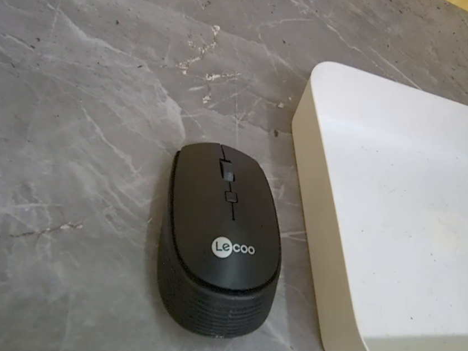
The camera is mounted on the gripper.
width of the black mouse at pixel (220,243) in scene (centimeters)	6
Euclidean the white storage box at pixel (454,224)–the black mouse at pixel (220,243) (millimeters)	211
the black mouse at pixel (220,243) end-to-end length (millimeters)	95
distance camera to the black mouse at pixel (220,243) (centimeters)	17
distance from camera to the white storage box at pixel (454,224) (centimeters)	29
